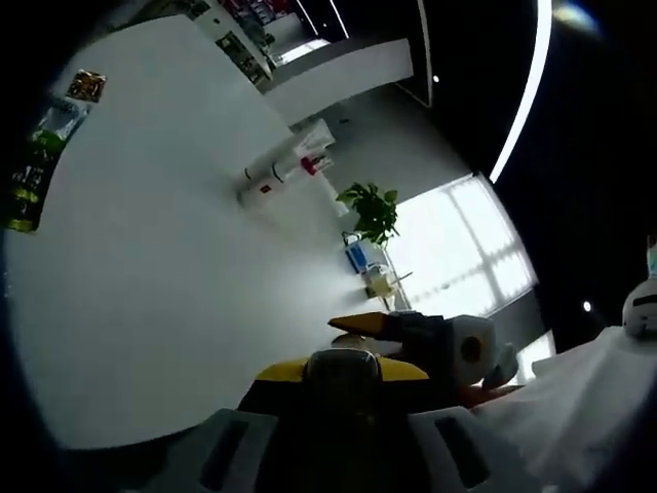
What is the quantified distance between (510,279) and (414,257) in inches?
54.56

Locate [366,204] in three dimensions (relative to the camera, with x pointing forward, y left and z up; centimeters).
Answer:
(119.7, -16.3, 30.7)

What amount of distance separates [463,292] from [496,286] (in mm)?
485

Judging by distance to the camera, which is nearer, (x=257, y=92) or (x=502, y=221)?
(x=257, y=92)

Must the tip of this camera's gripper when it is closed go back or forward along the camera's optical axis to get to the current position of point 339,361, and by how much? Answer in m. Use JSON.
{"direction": "back", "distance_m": 0.034}

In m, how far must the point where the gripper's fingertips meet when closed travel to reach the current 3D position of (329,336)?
0.326

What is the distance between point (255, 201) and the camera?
1.146 feet

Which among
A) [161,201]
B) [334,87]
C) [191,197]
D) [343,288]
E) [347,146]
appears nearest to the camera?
[161,201]

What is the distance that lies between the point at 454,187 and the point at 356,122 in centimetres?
177.9

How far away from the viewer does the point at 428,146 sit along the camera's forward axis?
262.4 centimetres

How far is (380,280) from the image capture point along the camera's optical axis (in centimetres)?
105.3

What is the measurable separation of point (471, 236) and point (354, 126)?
7.679 ft

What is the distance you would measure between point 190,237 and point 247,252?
10.5cm

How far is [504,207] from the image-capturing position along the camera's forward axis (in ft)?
7.289

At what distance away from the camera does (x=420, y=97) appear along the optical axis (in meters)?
2.623

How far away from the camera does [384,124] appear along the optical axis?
2814 mm

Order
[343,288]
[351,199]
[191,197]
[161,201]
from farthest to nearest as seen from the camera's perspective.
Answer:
[351,199] > [343,288] > [191,197] > [161,201]

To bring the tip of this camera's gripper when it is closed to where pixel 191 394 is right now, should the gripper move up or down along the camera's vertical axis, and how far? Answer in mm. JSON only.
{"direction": "down", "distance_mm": 60}

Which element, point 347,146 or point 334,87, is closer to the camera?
point 334,87

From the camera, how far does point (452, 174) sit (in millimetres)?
2504

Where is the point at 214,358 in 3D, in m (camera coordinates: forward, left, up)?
(0.163, 0.116, -0.094)

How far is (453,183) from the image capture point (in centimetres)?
248.7

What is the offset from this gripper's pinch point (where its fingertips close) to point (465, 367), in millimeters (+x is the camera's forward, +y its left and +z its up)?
(36, -123, -51)

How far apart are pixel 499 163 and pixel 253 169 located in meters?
2.556

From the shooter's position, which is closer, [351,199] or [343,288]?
[343,288]

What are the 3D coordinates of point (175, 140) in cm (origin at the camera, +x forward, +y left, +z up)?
(20.2, 22.7, 16.5)

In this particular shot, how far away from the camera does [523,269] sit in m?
2.088
